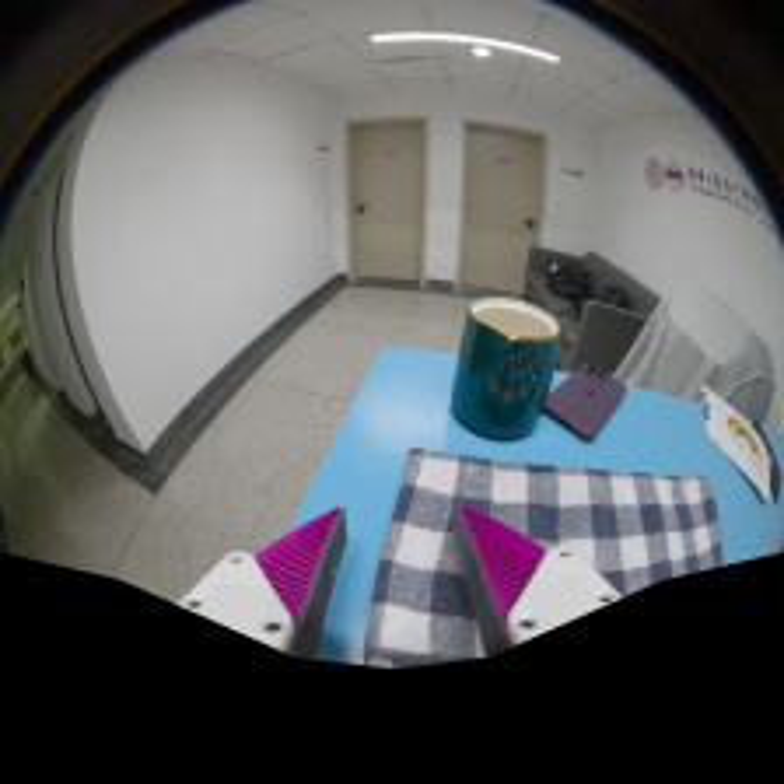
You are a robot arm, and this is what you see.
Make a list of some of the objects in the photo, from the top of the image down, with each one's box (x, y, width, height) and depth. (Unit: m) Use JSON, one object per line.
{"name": "beige door", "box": [350, 122, 74, 158], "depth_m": 2.831}
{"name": "beige door", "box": [458, 126, 84, 168], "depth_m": 2.583}
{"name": "gray sofa", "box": [525, 245, 133, 129], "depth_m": 1.454}
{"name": "black bag", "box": [546, 262, 46, 50], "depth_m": 2.213}
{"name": "dark green mug", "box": [452, 298, 108, 143], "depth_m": 0.259}
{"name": "purple smartphone", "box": [542, 364, 84, 77], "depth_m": 0.348}
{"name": "checkered cloth", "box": [364, 448, 357, 220], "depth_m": 0.146}

